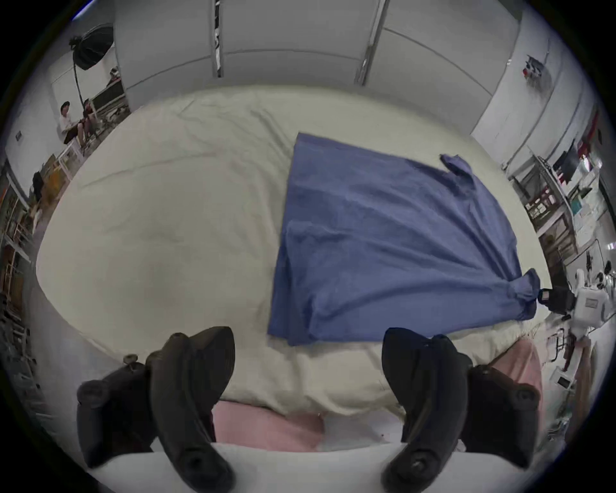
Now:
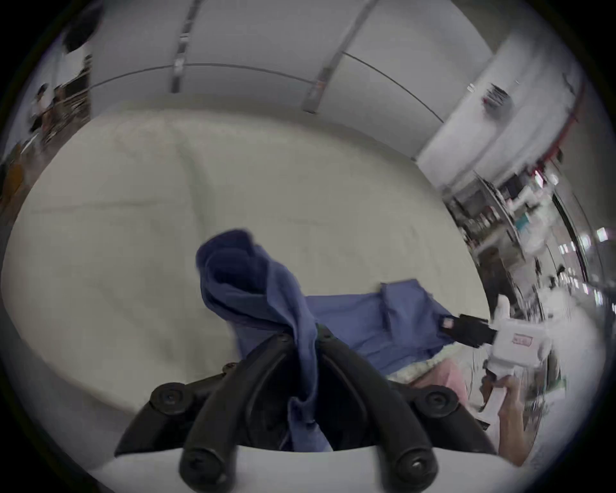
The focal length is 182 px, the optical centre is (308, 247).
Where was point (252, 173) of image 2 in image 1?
[334, 129]
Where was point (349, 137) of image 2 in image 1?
[410, 108]
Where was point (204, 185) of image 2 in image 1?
[287, 137]
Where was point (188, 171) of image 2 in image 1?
[265, 127]
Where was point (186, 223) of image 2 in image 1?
[275, 169]
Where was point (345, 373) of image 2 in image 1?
on the gripper
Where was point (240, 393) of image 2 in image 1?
on the gripper
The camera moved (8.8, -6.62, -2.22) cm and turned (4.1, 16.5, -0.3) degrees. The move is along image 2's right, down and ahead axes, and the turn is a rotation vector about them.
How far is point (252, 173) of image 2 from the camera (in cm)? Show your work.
Match in image 1: (334, 129)
Lens distortion: too large to triangulate
Depth ≈ 40.0 cm
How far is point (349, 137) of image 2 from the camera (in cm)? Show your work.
Match in image 1: (410, 108)
Lens distortion: too large to triangulate
Depth ≈ 79.5 cm
